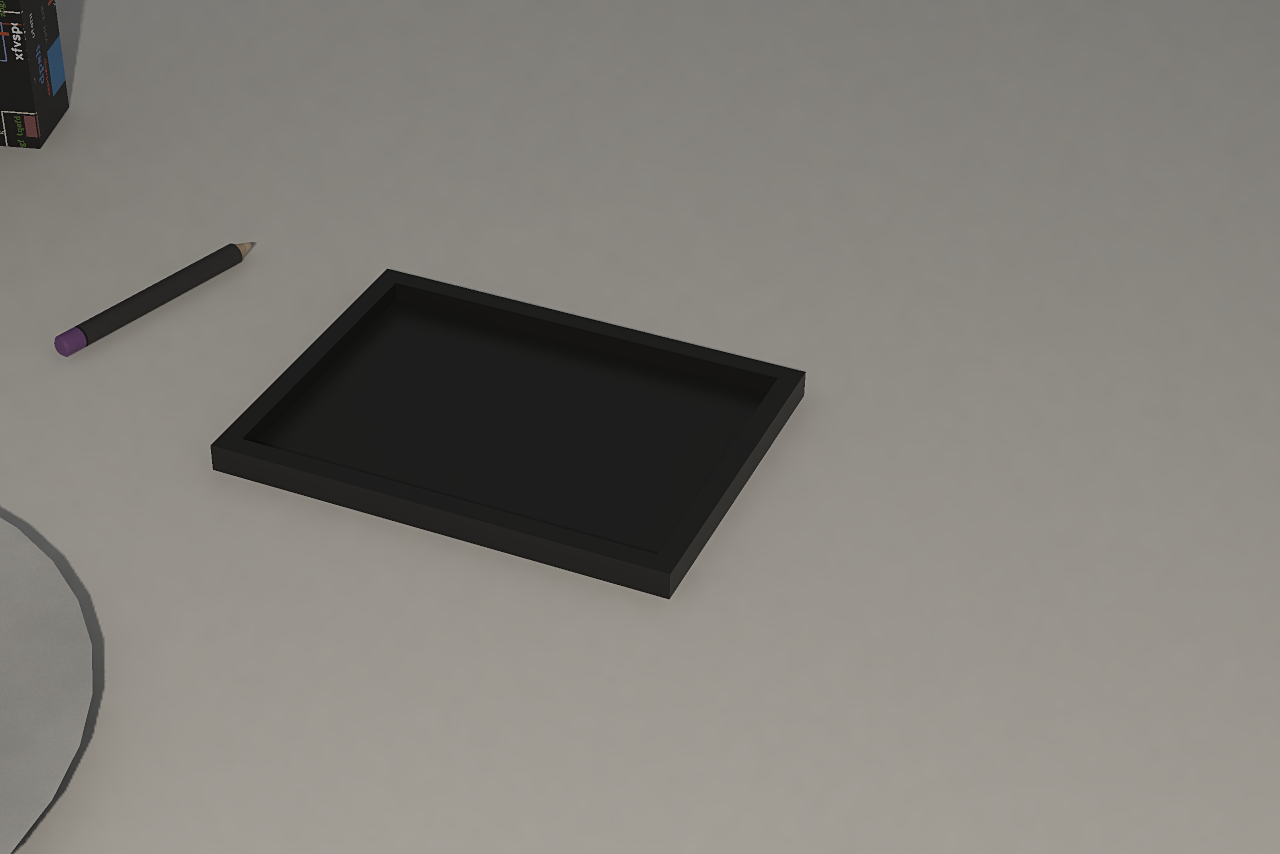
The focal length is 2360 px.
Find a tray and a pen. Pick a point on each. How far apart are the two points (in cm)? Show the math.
Tray: pixel (517, 429), depth ≈ 81.3 cm
Pen: pixel (150, 298), depth ≈ 87.0 cm
Offset across the image ≈ 14.6 cm
Depth offset = 87.0 − 81.3 = 5.7 cm
Distance = √(offset across the image² + depth offset²) = √(14.6² + 5.7²) = 15.7 cm
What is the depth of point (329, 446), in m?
0.803
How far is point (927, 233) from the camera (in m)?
0.934
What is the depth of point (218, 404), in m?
0.827
